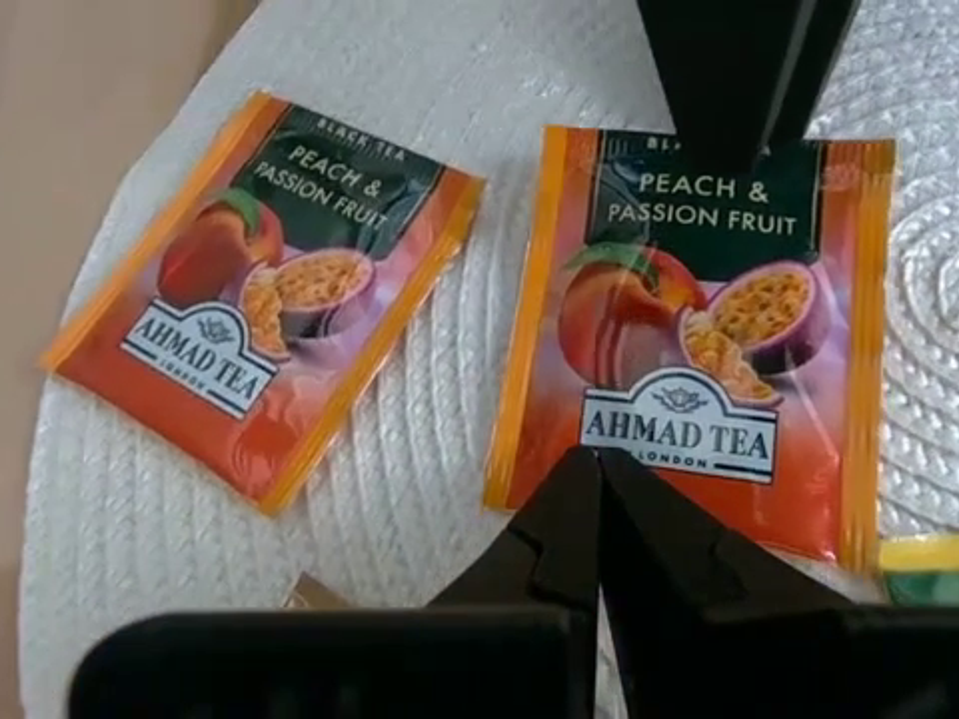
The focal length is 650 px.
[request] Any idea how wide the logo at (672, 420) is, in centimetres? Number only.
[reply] 1.6
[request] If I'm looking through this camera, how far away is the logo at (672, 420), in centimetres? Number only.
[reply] 10.1
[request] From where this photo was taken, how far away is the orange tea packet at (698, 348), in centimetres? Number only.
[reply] 10.4
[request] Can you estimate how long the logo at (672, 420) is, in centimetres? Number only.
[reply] 3.0
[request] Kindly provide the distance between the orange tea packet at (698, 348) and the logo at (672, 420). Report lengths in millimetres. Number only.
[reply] 12
